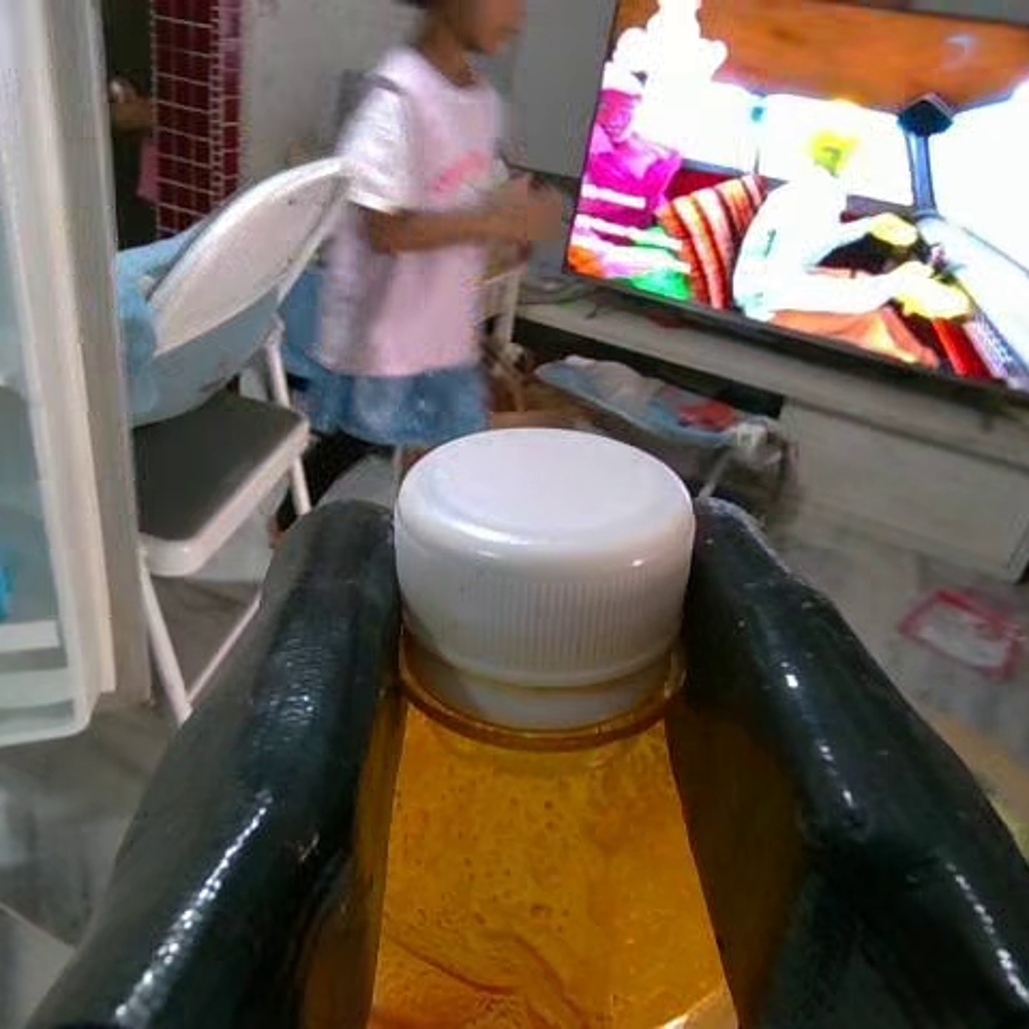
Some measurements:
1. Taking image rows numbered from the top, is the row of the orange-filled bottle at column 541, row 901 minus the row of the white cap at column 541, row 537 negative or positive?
positive
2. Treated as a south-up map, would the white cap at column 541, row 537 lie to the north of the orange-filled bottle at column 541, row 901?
no
